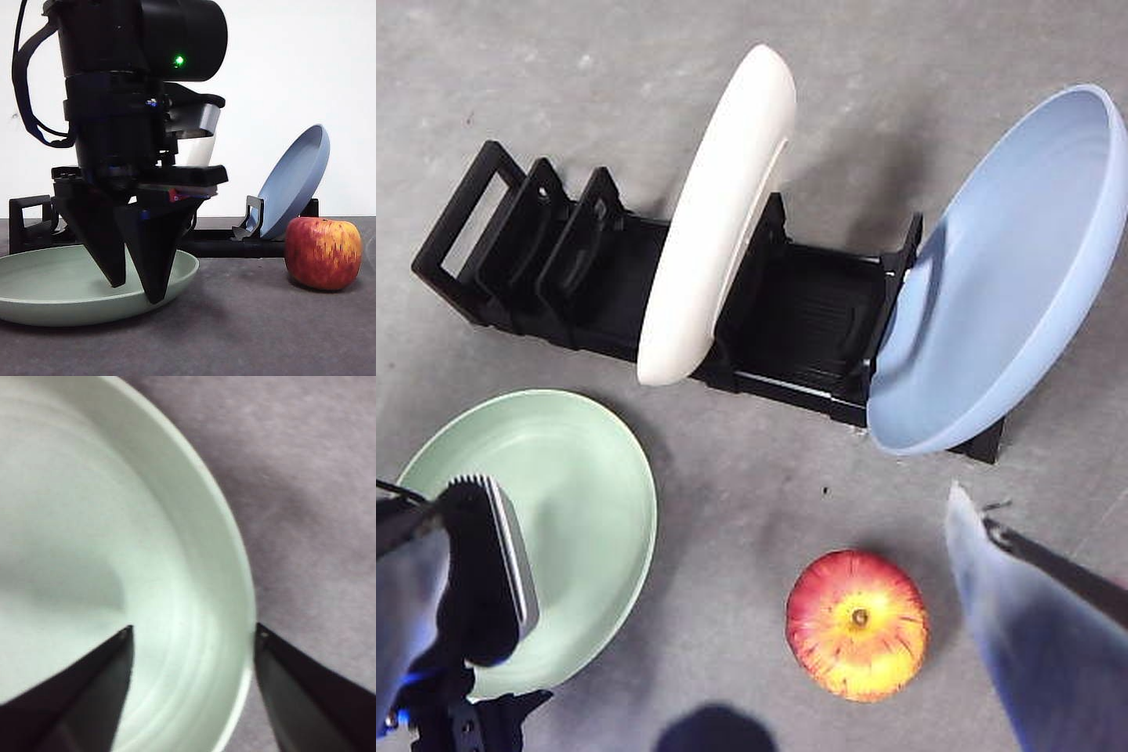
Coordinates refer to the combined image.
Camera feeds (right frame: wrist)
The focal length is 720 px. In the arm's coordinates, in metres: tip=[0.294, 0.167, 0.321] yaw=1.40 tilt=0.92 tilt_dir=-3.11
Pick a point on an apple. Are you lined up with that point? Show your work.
Apple: pixel (858, 622)
Spot straight below the gripper: (830, 692)
Gap right in the picture ≈ 0.017 m
Gap up in the picture ≈ 0.029 m
Picture right, in the arm's axes = (cos(yaw), sin(yaw)) = (cos(1.40), sin(1.40)) = (0.170, 0.985)
Picture up, in the arm's axes = (-sin(yaw), cos(yaw)) = (-0.985, 0.170)
Move = gap right × picture right + gap up × picture up = 0.017 × (0.170, 0.985) + 0.029 × (-0.985, 0.170) = (-0.026, 0.022) m
Target = tip + move = (0.294, 0.167) + (-0.026, 0.022) = (0.268, 0.189) m
Length of the move = √((-0.026)² + 0.022²) = 0.034 m
Lined up (within 0.02 m)? 0.034 ≥ 0.02, so no
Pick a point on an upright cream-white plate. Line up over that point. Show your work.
Upright cream-white plate: pixel (715, 207)
Spot straight below the gripper: (830, 692)
Gap right in the picture ≈ -0.022 m
Gap up in the picture ≈ 0.183 m
Picture right, in the arm's axes = (cos(yaw), sin(yaw)) = (cos(1.40), sin(1.40)) = (0.170, 0.985)
Picture up, in the arm's axes = (-sin(yaw), cos(yaw)) = (-0.985, 0.170)
Move = gap right × picture right + gap up × picture up = -0.022 × (0.170, 0.985) + 0.183 × (-0.985, 0.170) = (-0.184, 0.009) m
Target = tip + move = (0.294, 0.167) + (-0.184, 0.009) = (0.110, 0.176) m
Length of the move = √((-0.184)² + 0.009²) = 0.184 m
Lined up already (within 0.02 m)? 0.184 ≥ 0.02, so no
